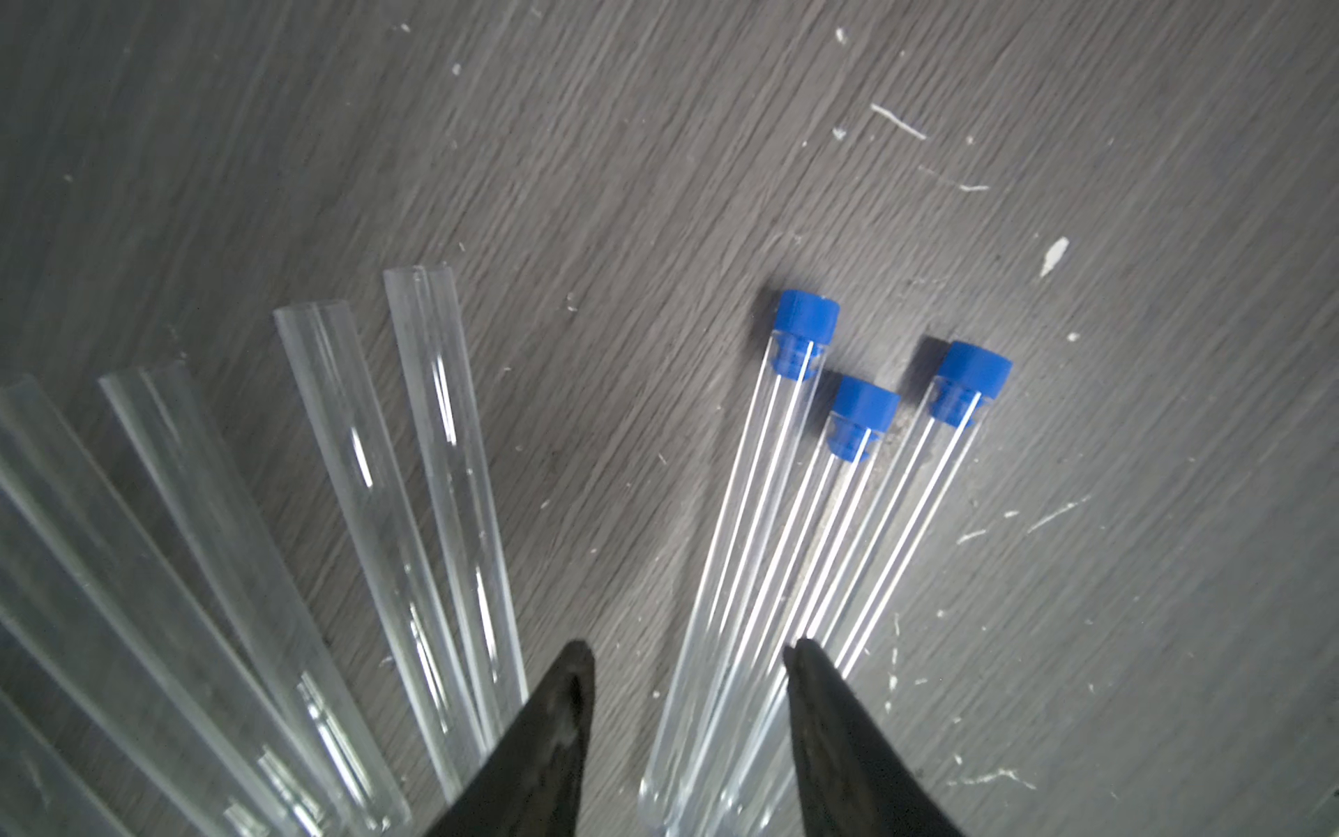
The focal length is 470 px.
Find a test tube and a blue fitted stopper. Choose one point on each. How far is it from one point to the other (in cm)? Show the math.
Test tube: at (806, 315), depth ≈ 11.7 cm
Blue fitted stopper: at (867, 405), depth ≈ 12.3 cm
Offset across the image ≈ 2.8 cm
Depth offset = 12.3 − 11.7 = 0.6 cm
Distance = √(offset across the image² + depth offset²) = √(2.8² + 0.6²) = 2.9 cm
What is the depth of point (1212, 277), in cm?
13.3
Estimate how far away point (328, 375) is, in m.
0.127
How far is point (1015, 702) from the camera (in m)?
0.156
